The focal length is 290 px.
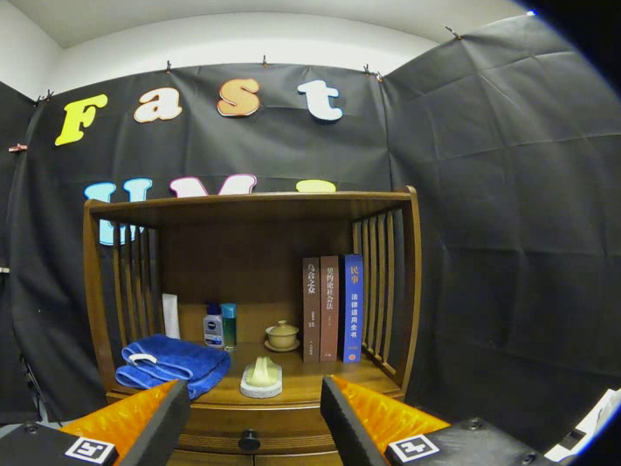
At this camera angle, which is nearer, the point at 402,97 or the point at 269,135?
the point at 269,135

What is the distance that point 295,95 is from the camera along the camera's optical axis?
128.7 cm

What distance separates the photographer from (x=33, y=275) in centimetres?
78.5

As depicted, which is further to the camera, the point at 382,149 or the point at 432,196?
the point at 382,149

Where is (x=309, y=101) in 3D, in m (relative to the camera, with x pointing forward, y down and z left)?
(1.295, -0.750, -0.026)

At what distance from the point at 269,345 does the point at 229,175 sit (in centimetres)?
78.6

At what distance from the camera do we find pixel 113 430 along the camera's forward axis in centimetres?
5.9

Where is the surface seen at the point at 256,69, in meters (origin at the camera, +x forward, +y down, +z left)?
(1.290, -1.021, 0.234)

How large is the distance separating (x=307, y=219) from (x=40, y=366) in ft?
4.48

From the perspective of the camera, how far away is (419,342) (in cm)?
106.6

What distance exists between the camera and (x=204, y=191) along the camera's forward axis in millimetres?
1070

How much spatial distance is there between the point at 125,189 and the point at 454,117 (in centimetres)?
141.9

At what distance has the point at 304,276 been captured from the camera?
1.959 feet

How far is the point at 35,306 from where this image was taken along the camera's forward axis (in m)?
0.78

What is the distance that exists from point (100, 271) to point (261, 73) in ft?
4.55

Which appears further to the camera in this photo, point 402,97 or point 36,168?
point 402,97

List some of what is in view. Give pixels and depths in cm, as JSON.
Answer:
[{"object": "closed drawer", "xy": [250, 430], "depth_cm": 36.0}, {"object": "cabinet countertop", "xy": [314, 386], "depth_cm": 45.6}]

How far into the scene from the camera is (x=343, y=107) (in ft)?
4.38
